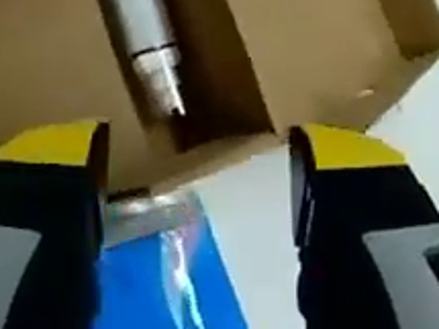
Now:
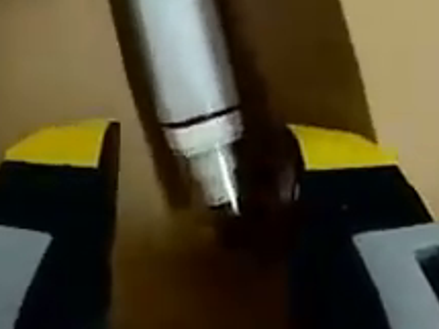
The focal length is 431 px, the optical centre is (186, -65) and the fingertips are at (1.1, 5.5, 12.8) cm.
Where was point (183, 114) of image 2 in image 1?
[142, 46]
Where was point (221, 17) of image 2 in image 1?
out of view
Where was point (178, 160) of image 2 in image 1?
[141, 77]
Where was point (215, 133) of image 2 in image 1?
[163, 59]
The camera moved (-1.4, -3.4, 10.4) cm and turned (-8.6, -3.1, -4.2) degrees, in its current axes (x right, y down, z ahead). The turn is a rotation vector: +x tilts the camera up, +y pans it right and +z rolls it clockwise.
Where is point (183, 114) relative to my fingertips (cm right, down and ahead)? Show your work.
Match in image 1: (142, 46)
Lens distortion: large, but it has little effect on this depth
Corrected for the turn = (142, 46) rotated by (8.6, 3.1, 4.2) degrees = (161, -24)
Disparity in y = -24 - 114 = -138 px
Pixels from centre = -24 - (-65) = 41 px
Depth = (focal length * move down - pixels from centre * move ahead) / disparity = (431 * (-3.4) - 41 * 10.4) / (-138) = (-1465.4 - 426.4) / (-138) = -1891.8 / (-138) = 13.7 cm
Right of the camera: about -0.1 cm
Down from the camera: about 6.1 cm
Offset = (right, down, depth) - fingertips = (-0.1, 6.1, 13.7) - (1.1, 5.5, 12.8) = (-1.2, 0.6, 0.9) cm
Between the fingers? maybe
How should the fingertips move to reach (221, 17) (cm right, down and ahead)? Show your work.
Match in image 1: out of view, so can't triangulate
Depth by eye: about 14.6 cm
Right of the camera = (x - centre x) * depth / focal length = (221 - 186) * 14.6 / 431 = 1.2 cm
Down from the camera = (y - centre y) * depth / focal length = (17 - (-65)) * 14.6 / 431 = 2.8 cm
Offset = (right, down, depth) - fingertips = (1.2, 2.8, 14.6) - (1.1, 5.5, 12.8) = (0.1, -2.7, 1.8) cm
Between the fingers? no
